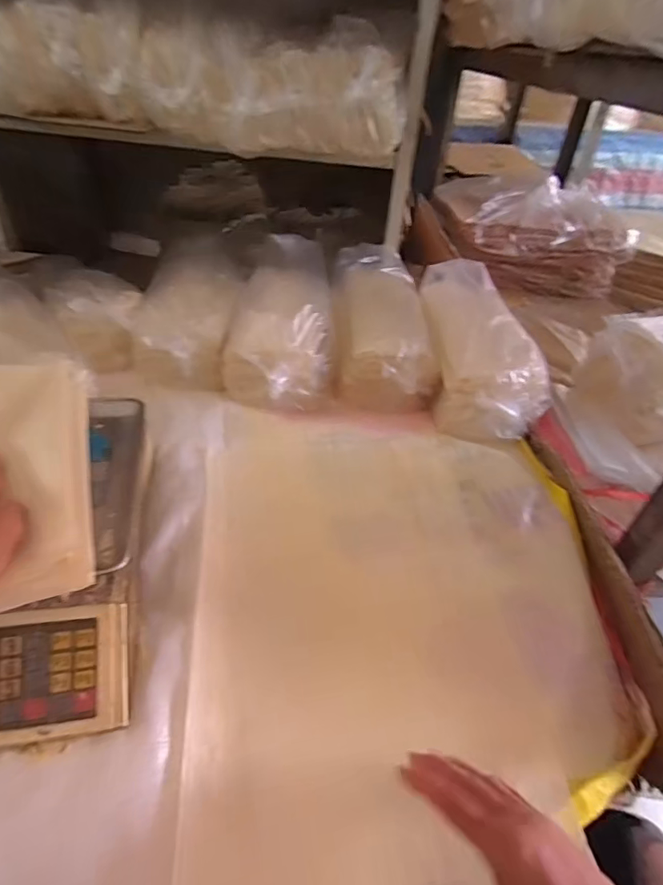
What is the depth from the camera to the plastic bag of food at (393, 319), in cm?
76.3
